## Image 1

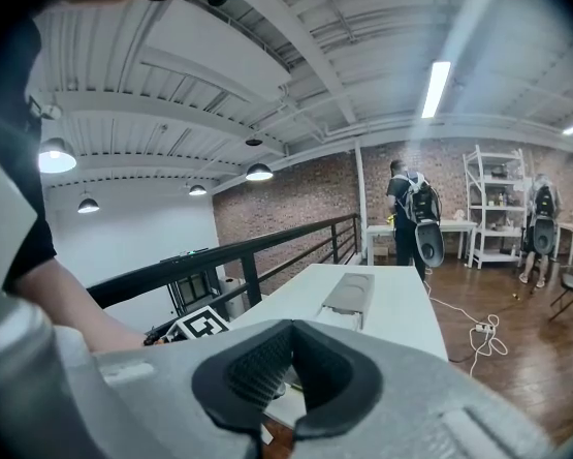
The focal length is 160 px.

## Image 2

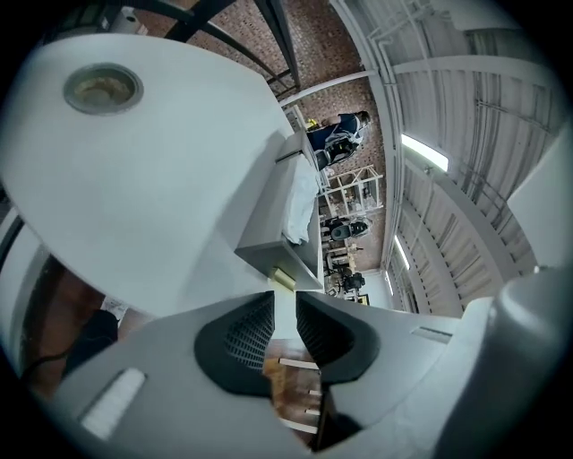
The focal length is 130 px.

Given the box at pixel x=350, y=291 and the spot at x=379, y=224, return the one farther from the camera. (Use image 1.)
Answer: The spot at x=379, y=224 lies farther out.
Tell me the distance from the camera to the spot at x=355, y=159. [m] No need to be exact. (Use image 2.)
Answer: Depth: 3.0 metres.
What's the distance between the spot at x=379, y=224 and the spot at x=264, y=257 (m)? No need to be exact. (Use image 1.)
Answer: About 3.2 metres.
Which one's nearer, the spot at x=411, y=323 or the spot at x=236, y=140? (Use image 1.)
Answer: Pretty sure it's the spot at x=411, y=323.
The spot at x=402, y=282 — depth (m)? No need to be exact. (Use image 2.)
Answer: Roughly 4.0 metres from the viewpoint.
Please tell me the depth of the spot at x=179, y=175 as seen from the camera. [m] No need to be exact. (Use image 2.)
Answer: Looks like 0.1 metres.
